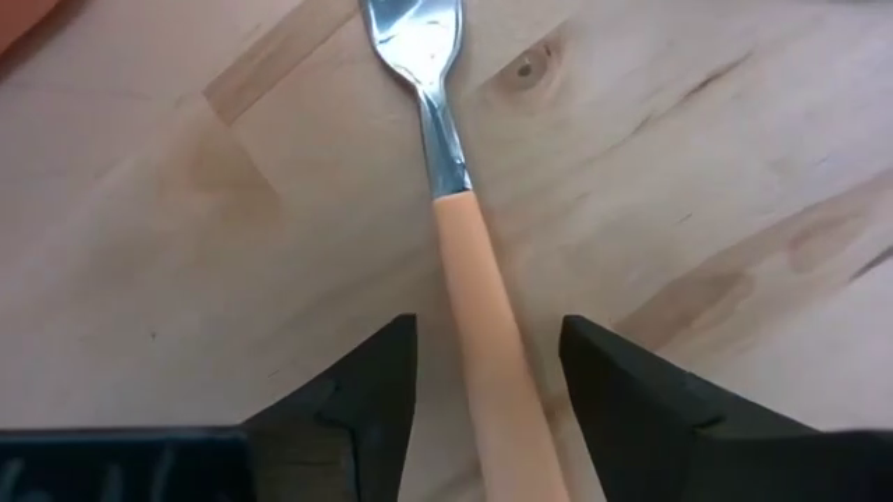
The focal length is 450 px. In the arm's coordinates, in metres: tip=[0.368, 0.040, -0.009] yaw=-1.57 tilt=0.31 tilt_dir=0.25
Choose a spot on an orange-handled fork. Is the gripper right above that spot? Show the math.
Orange-handled fork: pixel (461, 239)
Where the gripper would land: (492, 333)
Offset right in the image ≈ -0.007 m
Offset up in the image ≈ 0.023 m
Image right, in the arm's axes = (cos(yaw), sin(yaw)) = (cos(-1.57), sin(-1.57)) = (0.001, -1.000)
Image up, in the arm's axes = (-sin(yaw), cos(yaw)) = (1.000, 0.001)
Move = offset right · image right + offset up · image up = -0.007 · (0.001, -1.000) + 0.023 · (1.000, 0.001) = (0.023, 0.007) m
Goal = tip + move = (0.368, 0.040) + (0.023, 0.007) = (0.391, 0.047) m
Distance to move = √(0.023² + 0.007²) = 0.024 m
Lined up (within 0.02 m)? 0.024 ≥ 0.02, so no
